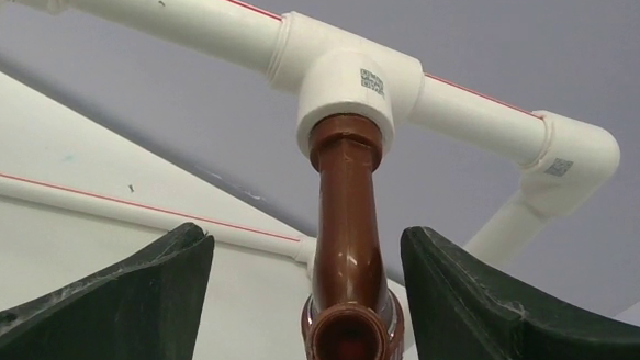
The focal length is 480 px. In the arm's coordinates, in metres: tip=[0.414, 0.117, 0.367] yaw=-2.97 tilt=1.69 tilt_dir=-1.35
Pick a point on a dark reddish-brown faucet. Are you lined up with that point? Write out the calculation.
Dark reddish-brown faucet: pixel (347, 237)
Spot straight below the gripper: (305, 236)
Offset right in the image ≈ 0.010 m
Offset up in the image ≈ -0.004 m
Image right, in the arm's axes = (cos(yaw), sin(yaw)) = (cos(-2.97), sin(-2.97)) = (-0.985, -0.171)
Image up, in the arm's axes = (-sin(yaw), cos(yaw)) = (0.171, -0.985)
Move = offset right × image right + offset up × image up = 0.010 × (-0.985, -0.171) + (-0.004) × (0.171, -0.985) = (-0.011, 0.002) m
Goal = tip + move = (0.414, 0.117) + (-0.011, 0.002) = (0.403, 0.119) m
Length of the move = √((-0.011)² + 0.002²) = 0.011 m
Lined up (within 0.02 m)? 0.011 < 0.02, so yes
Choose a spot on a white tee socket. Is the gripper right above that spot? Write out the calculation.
White tee socket: pixel (360, 93)
Spot straight below the gripper: (305, 236)
Offset right in the image ≈ 0.010 m
Offset up in the image ≈ 0.050 m
Image right, in the arm's axes = (cos(yaw), sin(yaw)) = (cos(-2.97), sin(-2.97)) = (-0.985, -0.171)
Image up, in the arm's axes = (-sin(yaw), cos(yaw)) = (0.171, -0.985)
Move = offset right × image right + offset up × image up = 0.010 × (-0.985, -0.171) + 0.050 × (0.171, -0.985) = (-0.001, -0.051) m
Goal = tip + move = (0.414, 0.117) + (-0.001, -0.051) = (0.413, 0.066) m
Length of the move = √((-0.001)² + (-0.051)²) = 0.051 m
Lined up (within 0.02 m)? 0.051 ≥ 0.02, so no
